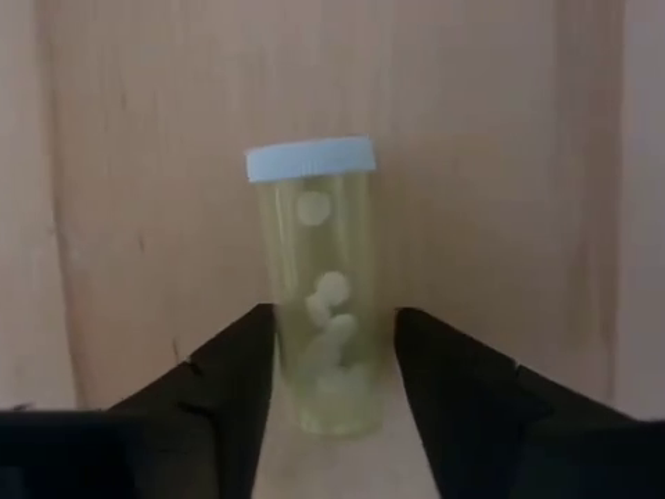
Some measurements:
Distance of point (311, 61) from camera < 0.06 m? Answer: no
Point (597, 258) is how far from the camera? [m] Answer: 0.106 m
Any idea how far point (597, 258) is from point (431, 89)? [m] Answer: 0.054 m
Find the depth of point (317, 309). [m] Answer: 0.104 m
Check whether the distance from the camera to point (21, 40) exceeds 0.23 m. Answer: no
Point (182, 136) — depth? [m] Answer: 0.108 m
